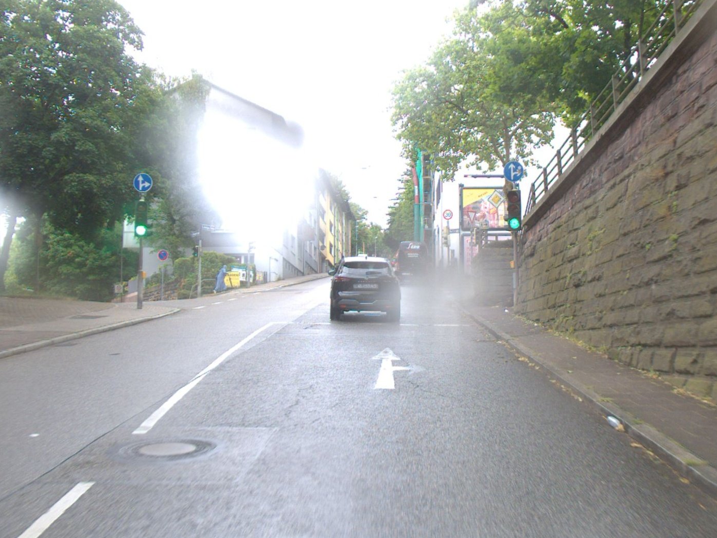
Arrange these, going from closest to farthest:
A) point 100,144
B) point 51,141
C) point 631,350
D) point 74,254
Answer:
point 631,350
point 100,144
point 51,141
point 74,254

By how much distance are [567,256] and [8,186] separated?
2575 centimetres

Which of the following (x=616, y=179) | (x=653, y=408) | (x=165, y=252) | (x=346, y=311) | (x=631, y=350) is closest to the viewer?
(x=653, y=408)

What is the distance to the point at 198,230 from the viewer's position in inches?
2223

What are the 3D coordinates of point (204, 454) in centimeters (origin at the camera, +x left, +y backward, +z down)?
(126, -692, 145)

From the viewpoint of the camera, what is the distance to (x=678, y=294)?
33.0ft

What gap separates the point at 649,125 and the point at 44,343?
11.7 m

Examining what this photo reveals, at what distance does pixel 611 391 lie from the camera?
373 inches

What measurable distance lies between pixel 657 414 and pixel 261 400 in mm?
4171

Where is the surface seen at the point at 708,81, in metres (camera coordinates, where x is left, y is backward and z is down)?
(-4.42, -10.23, -2.26)

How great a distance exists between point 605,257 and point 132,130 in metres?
25.6

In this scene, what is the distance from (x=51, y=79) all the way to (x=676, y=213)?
25542 millimetres

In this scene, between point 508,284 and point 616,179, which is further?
point 508,284

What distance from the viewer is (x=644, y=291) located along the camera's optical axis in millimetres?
11446

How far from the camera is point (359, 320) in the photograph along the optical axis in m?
20.8

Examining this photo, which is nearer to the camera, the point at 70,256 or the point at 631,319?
the point at 631,319

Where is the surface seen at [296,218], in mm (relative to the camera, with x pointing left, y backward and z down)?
(4824, -65306, -3763)

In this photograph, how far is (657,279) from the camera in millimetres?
10914

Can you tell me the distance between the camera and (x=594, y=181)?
633 inches

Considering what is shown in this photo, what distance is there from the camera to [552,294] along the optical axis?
1806 cm

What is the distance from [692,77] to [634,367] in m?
3.83

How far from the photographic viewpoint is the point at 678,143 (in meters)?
11.1

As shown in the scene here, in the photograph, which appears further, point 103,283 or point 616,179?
point 103,283
